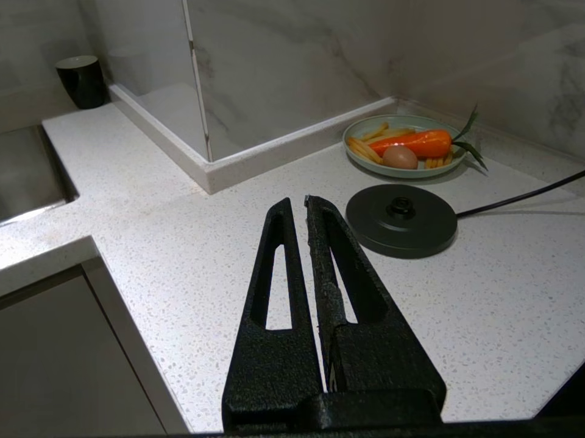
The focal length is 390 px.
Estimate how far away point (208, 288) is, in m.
0.44
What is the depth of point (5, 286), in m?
0.50
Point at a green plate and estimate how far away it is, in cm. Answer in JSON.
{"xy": [353, 129], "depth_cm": 68.3}
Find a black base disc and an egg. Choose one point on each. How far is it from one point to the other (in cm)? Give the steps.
Black base disc: pixel (402, 221), depth ≈ 48.8 cm
Egg: pixel (400, 159), depth ≈ 57.9 cm
Difference in the image plane ≈ 9.5 cm
Depth difference = 57.9 − 48.8 = 9.1 cm
Distance = √(difference in the image plane² + depth difference²) = √(9.5² + 9.1²) = 13.2 cm
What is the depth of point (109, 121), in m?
0.81
